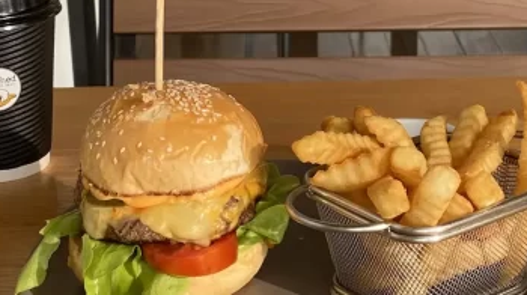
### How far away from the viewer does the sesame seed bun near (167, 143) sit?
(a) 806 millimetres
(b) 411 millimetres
(a) 806 millimetres

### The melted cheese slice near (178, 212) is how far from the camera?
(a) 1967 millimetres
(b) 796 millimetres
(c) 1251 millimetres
(b) 796 millimetres

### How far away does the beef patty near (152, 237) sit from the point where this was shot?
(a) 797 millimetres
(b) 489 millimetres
(a) 797 millimetres

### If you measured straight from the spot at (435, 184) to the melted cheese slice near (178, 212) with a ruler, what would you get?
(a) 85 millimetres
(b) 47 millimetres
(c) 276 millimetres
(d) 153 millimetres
(d) 153 millimetres

